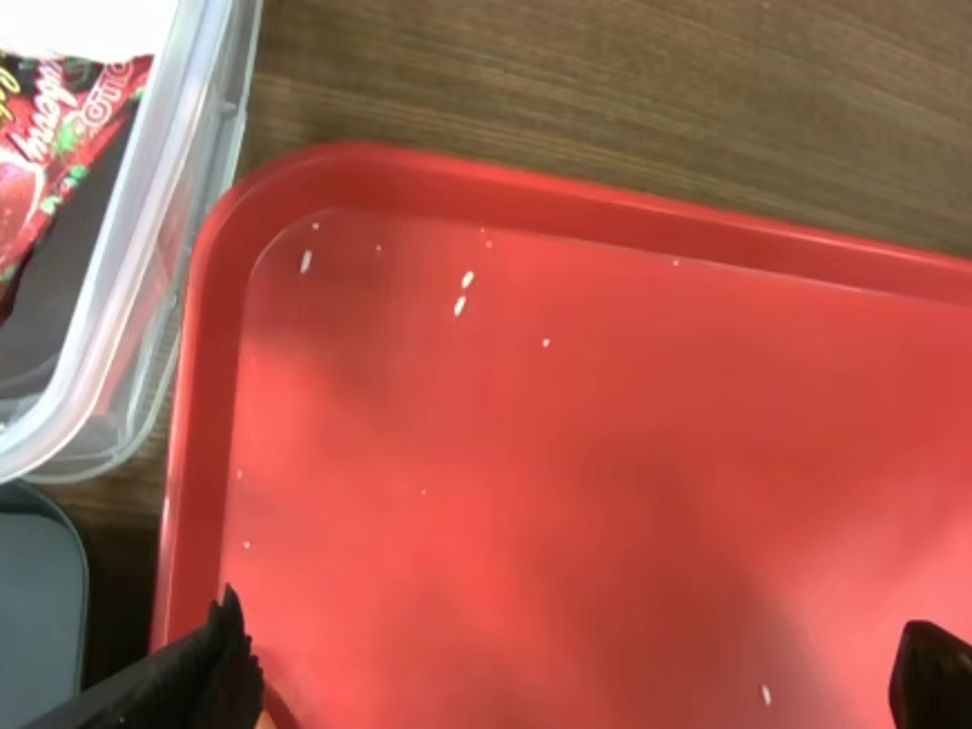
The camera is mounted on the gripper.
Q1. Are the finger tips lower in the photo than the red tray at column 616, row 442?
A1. yes

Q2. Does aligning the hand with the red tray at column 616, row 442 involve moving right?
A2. yes

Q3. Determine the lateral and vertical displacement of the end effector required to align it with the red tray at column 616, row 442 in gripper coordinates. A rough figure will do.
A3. right 1 cm, down 5 cm

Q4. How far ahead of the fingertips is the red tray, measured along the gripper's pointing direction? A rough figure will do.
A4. 15 cm

